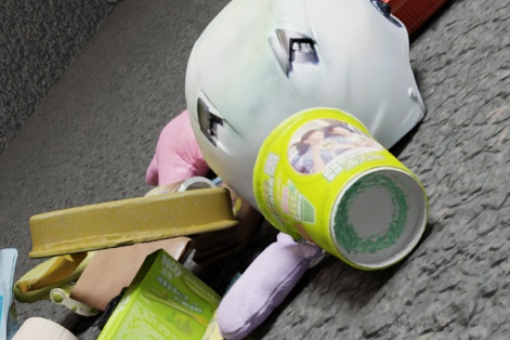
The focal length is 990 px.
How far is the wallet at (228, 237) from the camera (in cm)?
103.9
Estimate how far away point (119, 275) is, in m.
1.089
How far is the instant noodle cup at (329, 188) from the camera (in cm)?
76.2
